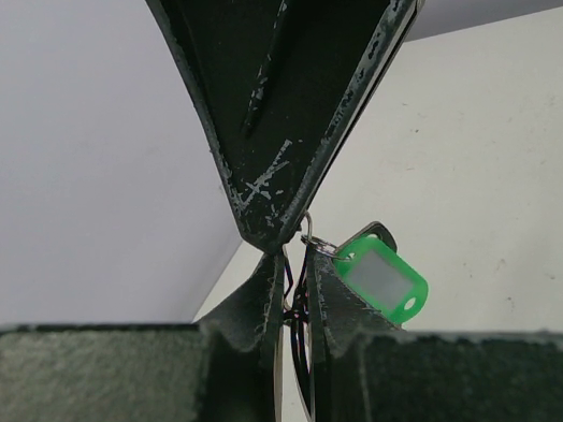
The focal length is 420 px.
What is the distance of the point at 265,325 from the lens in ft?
0.26

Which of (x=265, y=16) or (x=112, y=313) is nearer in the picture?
(x=265, y=16)

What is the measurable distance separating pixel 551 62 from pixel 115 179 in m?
0.65

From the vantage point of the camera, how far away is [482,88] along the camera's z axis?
578 mm

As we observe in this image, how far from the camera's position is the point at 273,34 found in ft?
0.33

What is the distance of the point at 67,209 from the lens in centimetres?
65.1

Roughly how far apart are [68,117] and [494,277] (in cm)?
61.2

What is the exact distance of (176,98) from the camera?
71.8cm

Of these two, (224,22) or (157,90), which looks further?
(157,90)

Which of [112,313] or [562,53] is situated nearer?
[562,53]

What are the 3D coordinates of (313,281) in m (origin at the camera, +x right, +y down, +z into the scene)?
(0.008, 0.018, 0.106)

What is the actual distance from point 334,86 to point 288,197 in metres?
0.03

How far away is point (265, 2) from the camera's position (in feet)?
0.32

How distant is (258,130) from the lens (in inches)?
4.47

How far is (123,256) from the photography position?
703 millimetres

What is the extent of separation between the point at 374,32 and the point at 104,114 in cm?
65.2

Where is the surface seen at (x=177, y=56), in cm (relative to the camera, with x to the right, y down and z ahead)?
(-2.6, -3.9, 10.7)
